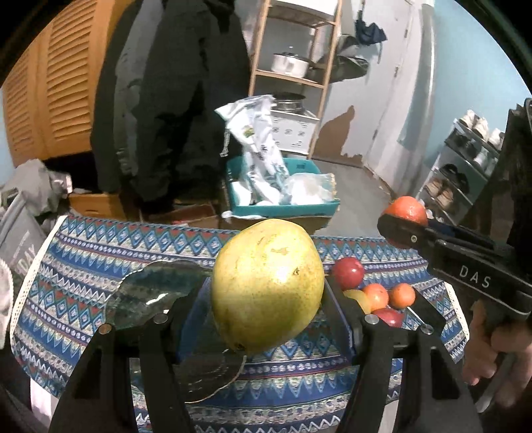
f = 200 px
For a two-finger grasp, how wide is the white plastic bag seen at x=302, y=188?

approx. 102 mm

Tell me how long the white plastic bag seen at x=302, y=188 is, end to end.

approx. 157 mm

